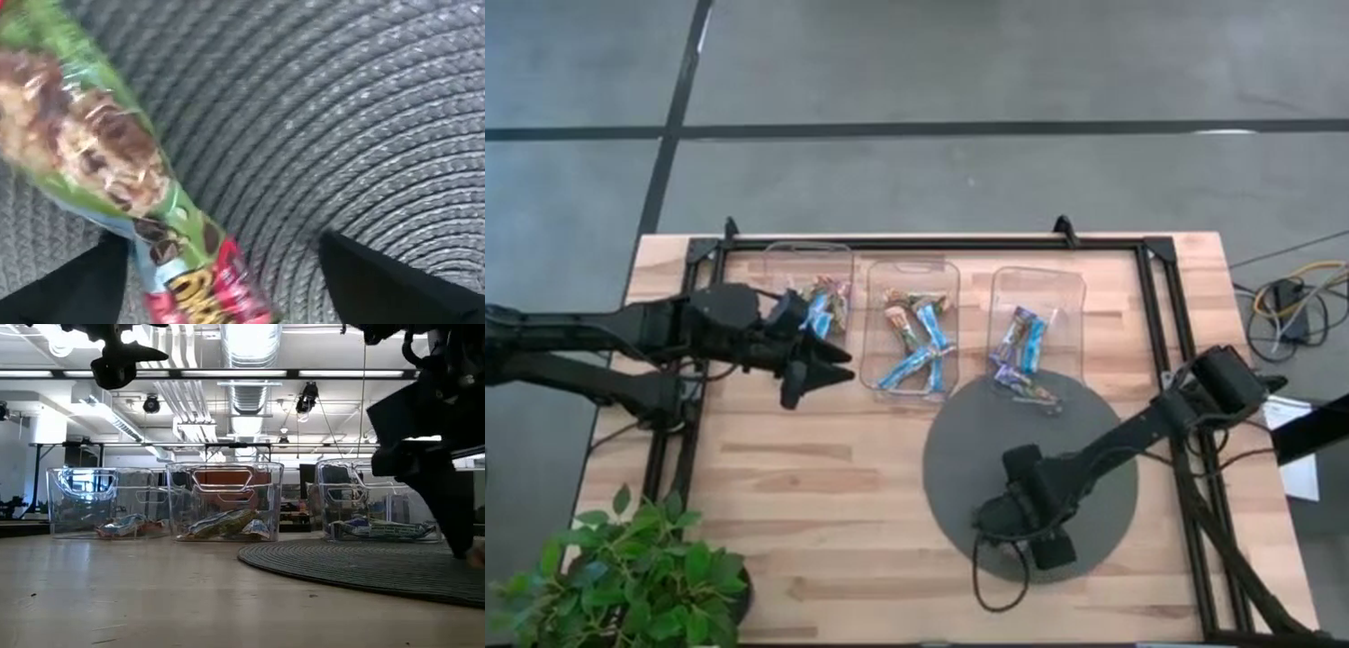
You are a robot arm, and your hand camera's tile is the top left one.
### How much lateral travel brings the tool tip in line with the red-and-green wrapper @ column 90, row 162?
3.3 cm left

